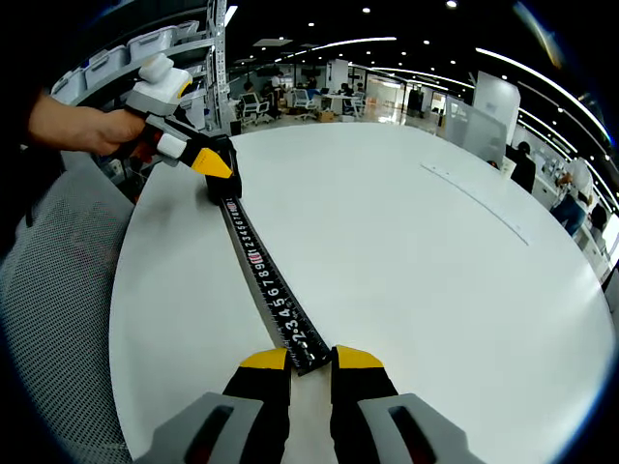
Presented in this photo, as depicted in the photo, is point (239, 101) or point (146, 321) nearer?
point (146, 321)

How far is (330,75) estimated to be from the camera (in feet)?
13.05

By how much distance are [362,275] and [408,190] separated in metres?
0.20

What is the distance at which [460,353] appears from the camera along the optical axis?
4.69 inches

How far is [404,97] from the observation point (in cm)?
384.6

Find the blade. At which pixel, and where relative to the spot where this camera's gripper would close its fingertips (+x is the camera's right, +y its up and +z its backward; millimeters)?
(266, 280), offset (-40, 35, -29)

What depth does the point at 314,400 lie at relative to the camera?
104 millimetres

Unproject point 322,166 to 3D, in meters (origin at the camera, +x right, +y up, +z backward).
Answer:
(0.018, 0.141, -0.341)

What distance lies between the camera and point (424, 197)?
28.7 centimetres

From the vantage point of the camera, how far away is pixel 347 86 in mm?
3975

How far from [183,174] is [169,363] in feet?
1.21

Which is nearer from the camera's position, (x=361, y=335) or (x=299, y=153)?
(x=361, y=335)

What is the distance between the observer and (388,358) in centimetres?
12.4

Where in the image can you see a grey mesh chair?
(48,320)

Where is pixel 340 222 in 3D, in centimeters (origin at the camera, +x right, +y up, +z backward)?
(3.2, 2.7, -22.9)

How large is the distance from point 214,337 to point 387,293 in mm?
144

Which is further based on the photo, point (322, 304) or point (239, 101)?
point (239, 101)

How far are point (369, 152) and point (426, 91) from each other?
5.70m

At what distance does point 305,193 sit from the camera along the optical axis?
0.895 ft
